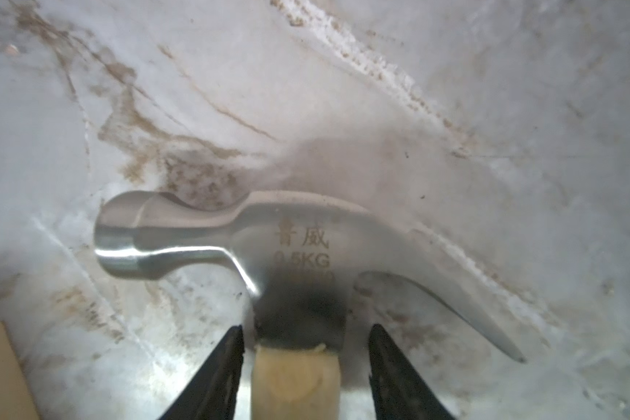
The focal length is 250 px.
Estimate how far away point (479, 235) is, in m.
0.10
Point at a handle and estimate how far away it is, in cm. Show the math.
Pixel: (295, 379)
Edges: (251, 383), (340, 383)
Apparent size = 340 - 251 = 89 px
Physical size ≈ 2.9 cm
Distance = focal length · physical size / apparent size = 250 · 2.9 / 89 = 8.1 cm
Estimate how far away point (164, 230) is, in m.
0.08
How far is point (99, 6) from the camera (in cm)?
10.2
